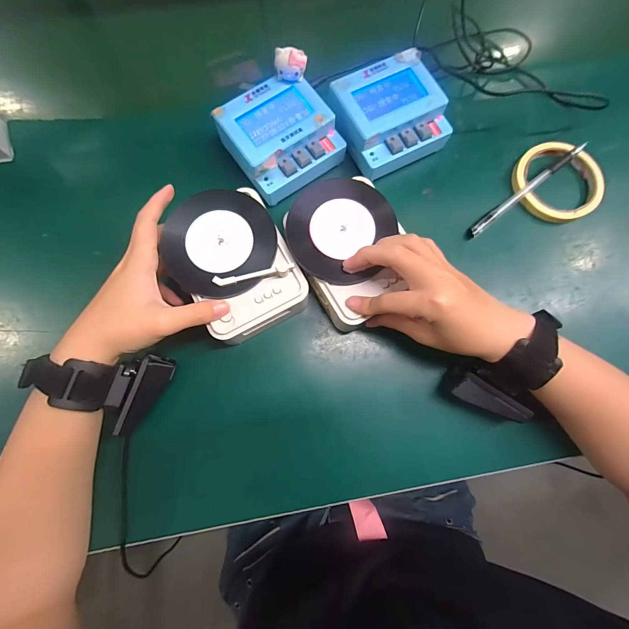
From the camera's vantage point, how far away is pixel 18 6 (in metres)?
0.647

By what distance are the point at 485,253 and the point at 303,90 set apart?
0.833 feet

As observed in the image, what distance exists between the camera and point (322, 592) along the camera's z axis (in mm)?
236

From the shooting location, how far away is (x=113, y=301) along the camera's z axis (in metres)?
0.239

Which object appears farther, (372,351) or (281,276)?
(372,351)

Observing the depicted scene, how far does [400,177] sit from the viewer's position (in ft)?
1.145

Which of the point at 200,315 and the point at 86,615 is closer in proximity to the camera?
the point at 200,315

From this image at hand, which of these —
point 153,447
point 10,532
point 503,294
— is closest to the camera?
point 10,532

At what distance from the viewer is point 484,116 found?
1.207ft

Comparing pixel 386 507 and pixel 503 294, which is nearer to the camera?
pixel 503 294

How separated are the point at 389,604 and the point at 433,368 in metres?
0.186

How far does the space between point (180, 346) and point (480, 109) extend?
1.425 feet

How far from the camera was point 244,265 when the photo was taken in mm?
274

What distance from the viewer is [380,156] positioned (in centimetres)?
32.0

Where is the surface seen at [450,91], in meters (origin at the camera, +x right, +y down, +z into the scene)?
(0.161, -0.265, 0.367)

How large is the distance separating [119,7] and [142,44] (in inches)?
2.12

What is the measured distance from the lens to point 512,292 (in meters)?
0.326

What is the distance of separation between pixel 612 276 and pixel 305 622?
16.75 inches

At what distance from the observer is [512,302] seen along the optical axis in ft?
1.059

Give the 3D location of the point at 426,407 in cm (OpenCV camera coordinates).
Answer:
(11.2, 9.2, 30.8)

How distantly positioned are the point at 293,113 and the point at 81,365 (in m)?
0.296

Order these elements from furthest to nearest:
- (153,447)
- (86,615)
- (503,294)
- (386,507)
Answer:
(86,615), (386,507), (503,294), (153,447)

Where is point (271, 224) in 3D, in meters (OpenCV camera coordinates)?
(-0.040, -0.083, 0.285)
